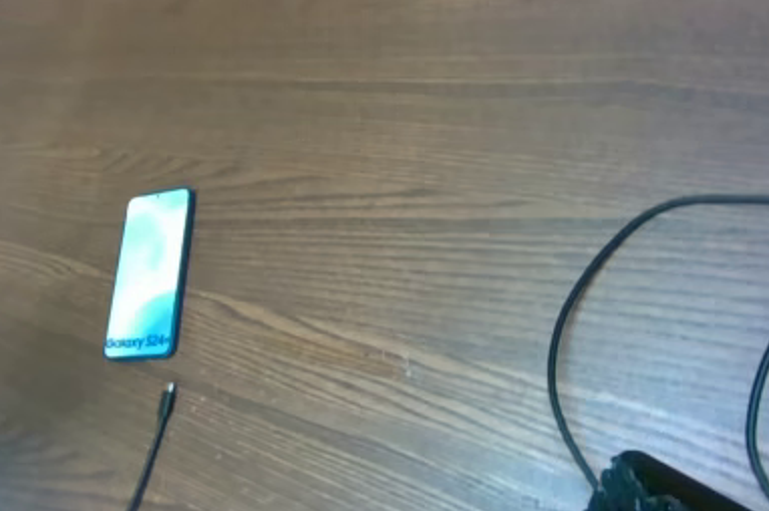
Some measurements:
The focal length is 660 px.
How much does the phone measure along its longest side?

0.158 m.

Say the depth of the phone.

0.572 m.

